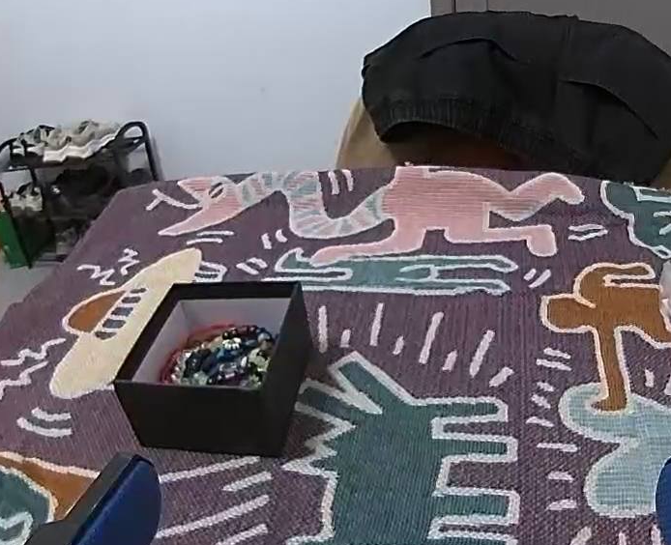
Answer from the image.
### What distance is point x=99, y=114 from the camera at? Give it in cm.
204.8

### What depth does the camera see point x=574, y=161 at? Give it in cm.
70.9

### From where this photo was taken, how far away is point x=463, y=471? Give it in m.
0.336

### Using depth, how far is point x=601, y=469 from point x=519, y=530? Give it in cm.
6.9

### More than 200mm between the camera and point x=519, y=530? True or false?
True.

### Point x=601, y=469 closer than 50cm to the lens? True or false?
True.

